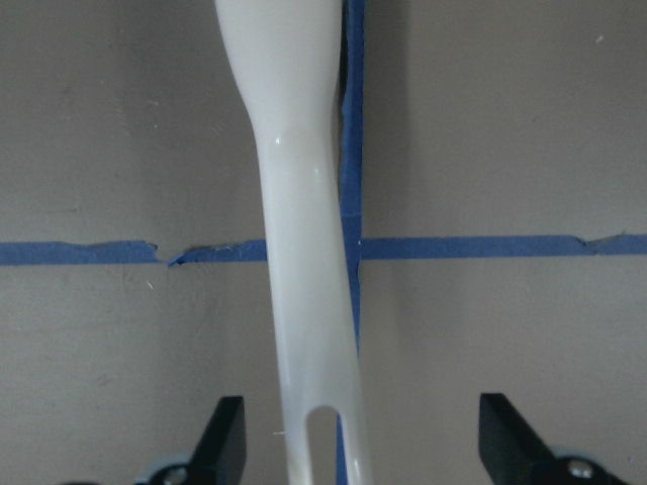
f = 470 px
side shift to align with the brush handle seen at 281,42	Left by 0.025 m
